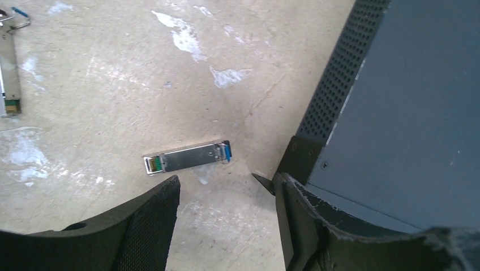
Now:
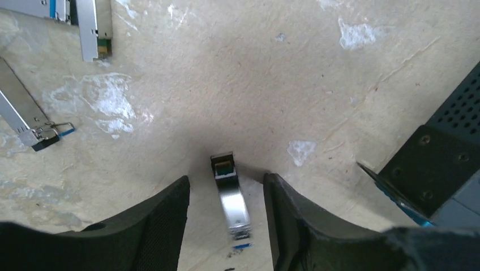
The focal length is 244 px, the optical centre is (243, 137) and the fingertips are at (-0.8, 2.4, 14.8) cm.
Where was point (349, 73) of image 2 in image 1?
[227, 104]
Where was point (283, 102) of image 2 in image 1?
[180, 133]
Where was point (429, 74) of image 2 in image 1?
[286, 99]
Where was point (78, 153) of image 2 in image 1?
out of view
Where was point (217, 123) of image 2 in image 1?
[127, 158]
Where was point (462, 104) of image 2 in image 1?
[310, 116]
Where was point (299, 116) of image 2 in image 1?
[195, 143]
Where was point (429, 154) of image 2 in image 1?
[296, 156]
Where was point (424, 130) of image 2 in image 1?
[294, 139]
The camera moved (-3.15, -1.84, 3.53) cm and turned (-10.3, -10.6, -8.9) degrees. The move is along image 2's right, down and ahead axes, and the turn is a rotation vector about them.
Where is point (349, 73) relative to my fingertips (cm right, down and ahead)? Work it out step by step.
Same point in image 1: (227, 104)
Lens distortion: small
Corrected for the turn = (227, 104) rotated by (10.3, 10.6, 8.9) degrees = (282, 59)
Parallax in x = 282 − 349 = -67 px
Pixels from centre = 282 − 243 = 39 px
Depth = (focal length × move right − pixels from centre × move ahead) / parallax = (244 × (-3.15) − 39 × 3.53) / (-67) = (-768.6 − 137.67) / (-67) = -906.27 / (-67) = 13.5 cm
Right of the camera = (x − centre x) × depth / focal length = (349 − 243) × 13.5 / 244 = 5.9 cm
Down from the camera = (y − centre y) × depth / focal length = (73 − 137) × 13.5 / 244 = -3.5 cm
Offset = (right, down, depth) − fingertips = (5.9, -3.5, 13.5) − (-0.8, 2.4, 14.8) = (6.7, -5.9, -1.3) cm
Is that point where the fingertips would close? no
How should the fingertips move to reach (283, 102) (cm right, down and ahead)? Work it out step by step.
Same point in image 1: (180, 133)
Lens distortion: small
Corrected for the turn = (180, 133) rotated by (10.3, 10.6, 8.9) degrees = (230, 83)
Parallax in x = 230 − 283 = -53 px
Pixels from centre = 230 − 243 = -13 px
Depth = (focal length × move right − pixels from centre × move ahead) / parallax = (244 × (-3.15) − (-13) × 3.53) / (-53) = (-768.6 − (-45.89)) / (-53) = -722.71 / (-53) = 13.6 cm
Right of the camera = (x − centre x) × depth / focal length = (283 − 243) × 13.6 / 244 = 2.2 cm
Down from the camera = (y − centre y) × depth / focal length = (102 − 137) × 13.6 / 244 = -2.0 cm
Offset = (right, down, depth) − fingertips = (2.2, -2.0, 13.6) − (-0.8, 2.4, 14.8) = (3.0, -4.4, -1.2) cm
Is that point where the fingertips would close? no
